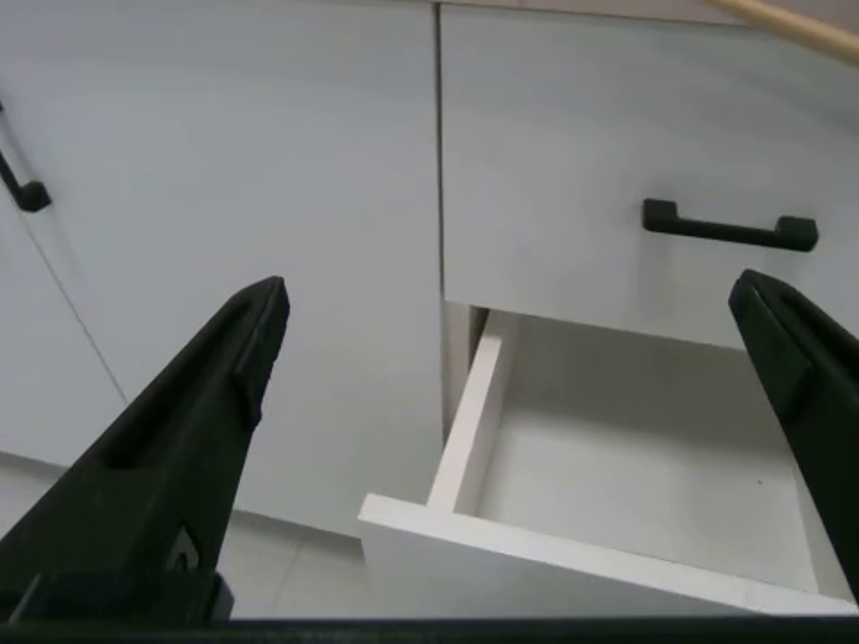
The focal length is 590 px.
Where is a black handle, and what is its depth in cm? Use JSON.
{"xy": [729, 228], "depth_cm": 35.3}
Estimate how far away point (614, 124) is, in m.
0.349
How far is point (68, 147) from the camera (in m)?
0.447
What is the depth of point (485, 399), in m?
0.447
